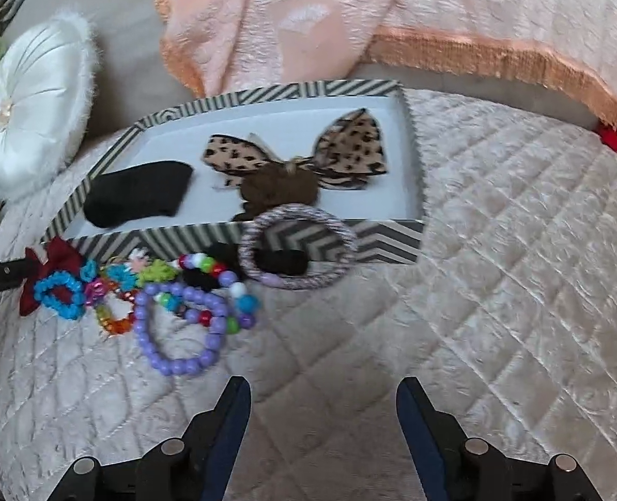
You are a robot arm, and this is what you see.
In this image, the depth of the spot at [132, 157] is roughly 35.9 centimetres.
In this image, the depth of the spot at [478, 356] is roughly 14.0 centimetres.
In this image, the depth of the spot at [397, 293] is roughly 17.4 centimetres.
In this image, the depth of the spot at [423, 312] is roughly 16.3 centimetres.
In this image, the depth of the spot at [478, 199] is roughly 21.8 centimetres.
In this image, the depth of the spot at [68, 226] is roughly 26.5 centimetres.
